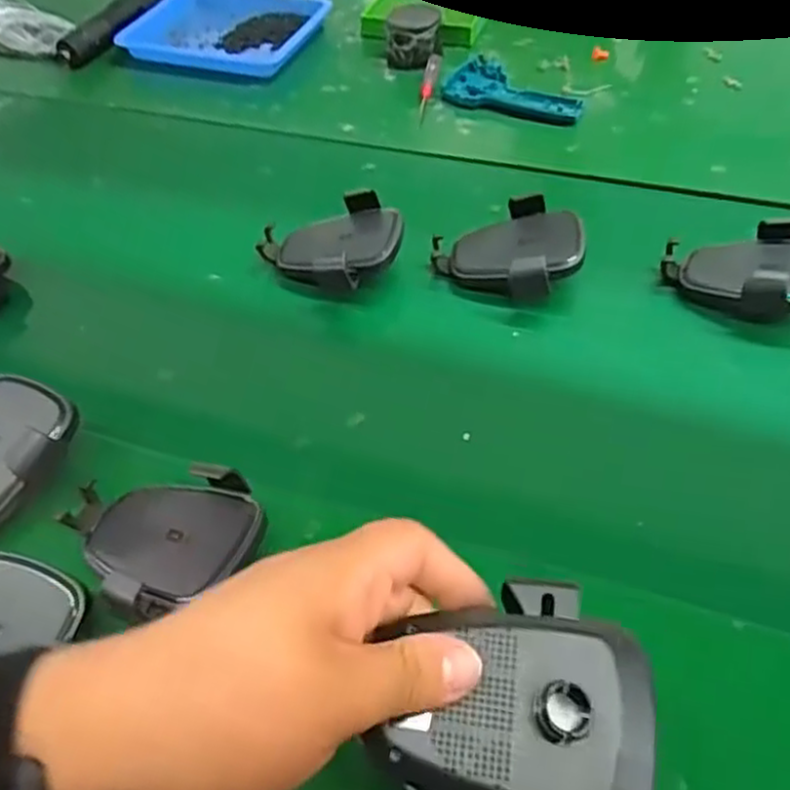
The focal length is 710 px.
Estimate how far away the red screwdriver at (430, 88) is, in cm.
74.9
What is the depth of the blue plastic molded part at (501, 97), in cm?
74.9
